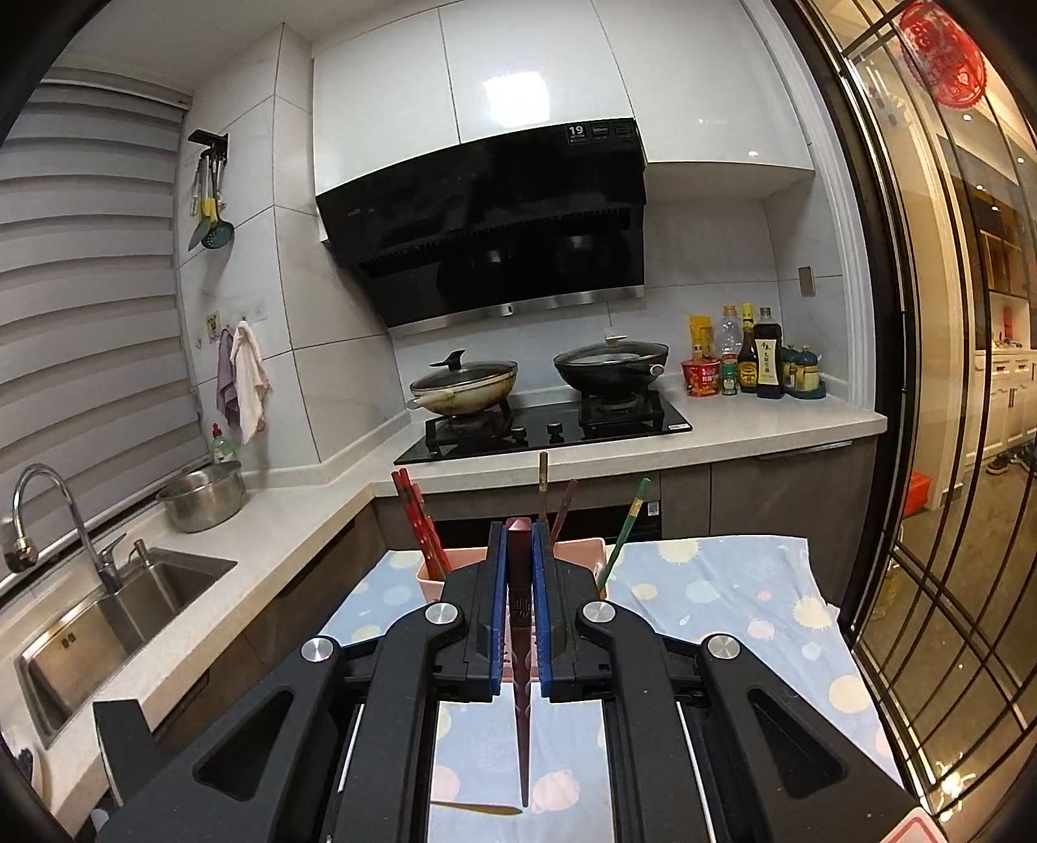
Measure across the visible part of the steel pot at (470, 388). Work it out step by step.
True span ≈ 24.1 cm
Opposite edges: (426, 376), (507, 394)
Span in pixels = √((507 − 426)² + (394 − 376)²) = 83 px
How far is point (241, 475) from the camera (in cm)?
100.0
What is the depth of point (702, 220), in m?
1.154
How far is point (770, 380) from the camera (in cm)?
100.6
